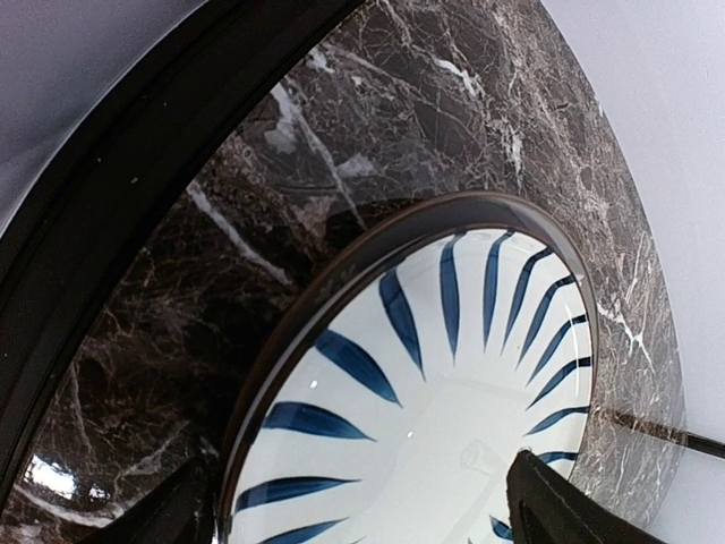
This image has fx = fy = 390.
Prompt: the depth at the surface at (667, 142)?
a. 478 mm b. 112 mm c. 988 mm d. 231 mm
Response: d

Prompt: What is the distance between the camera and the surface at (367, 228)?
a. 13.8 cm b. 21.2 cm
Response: a

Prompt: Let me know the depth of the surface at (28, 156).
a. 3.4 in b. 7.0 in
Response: a

